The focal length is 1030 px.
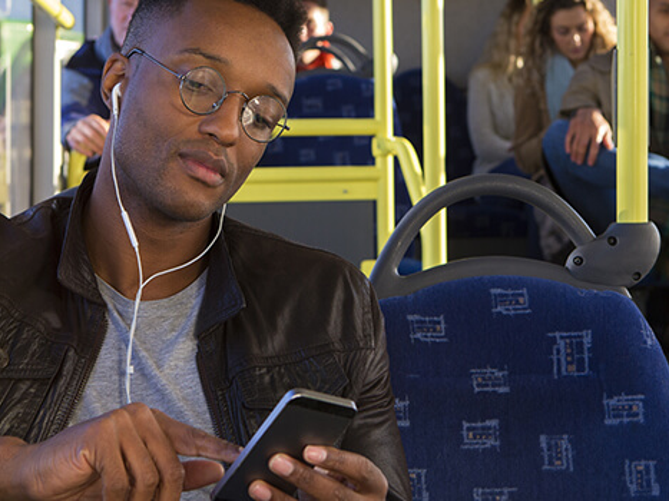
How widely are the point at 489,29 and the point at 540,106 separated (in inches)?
74.0

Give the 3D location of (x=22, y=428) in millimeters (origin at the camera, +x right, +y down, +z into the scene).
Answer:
(-363, 207, 1207)

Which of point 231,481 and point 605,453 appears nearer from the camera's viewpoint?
point 231,481

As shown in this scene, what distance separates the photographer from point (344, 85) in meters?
3.81

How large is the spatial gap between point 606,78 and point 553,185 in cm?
44

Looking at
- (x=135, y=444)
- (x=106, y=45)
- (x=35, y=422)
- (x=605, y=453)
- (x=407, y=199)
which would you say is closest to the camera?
(x=135, y=444)

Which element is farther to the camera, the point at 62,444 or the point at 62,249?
the point at 62,249

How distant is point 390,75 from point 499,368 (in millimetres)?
1581

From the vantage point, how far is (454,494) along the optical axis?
57.1 inches

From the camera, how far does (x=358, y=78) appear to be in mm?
3827

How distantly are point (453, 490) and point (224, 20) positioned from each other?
2.35ft

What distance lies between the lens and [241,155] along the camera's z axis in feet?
4.35

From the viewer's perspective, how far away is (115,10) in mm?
3228

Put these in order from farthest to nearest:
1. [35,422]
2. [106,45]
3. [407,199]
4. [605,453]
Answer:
[407,199] → [106,45] → [605,453] → [35,422]

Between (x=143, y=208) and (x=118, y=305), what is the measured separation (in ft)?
0.44

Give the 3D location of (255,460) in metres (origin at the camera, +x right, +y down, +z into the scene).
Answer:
(-0.07, 0.19, 0.96)

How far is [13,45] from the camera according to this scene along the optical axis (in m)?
3.11

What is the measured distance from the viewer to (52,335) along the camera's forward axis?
1.24 metres

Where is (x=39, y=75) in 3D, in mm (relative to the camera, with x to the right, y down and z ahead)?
(-960, -571, 3380)

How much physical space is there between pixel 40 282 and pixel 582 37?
3.14 metres

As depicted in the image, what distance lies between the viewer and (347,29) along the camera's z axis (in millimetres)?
5761

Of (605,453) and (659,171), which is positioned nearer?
(605,453)

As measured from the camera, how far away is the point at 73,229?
1.34 metres
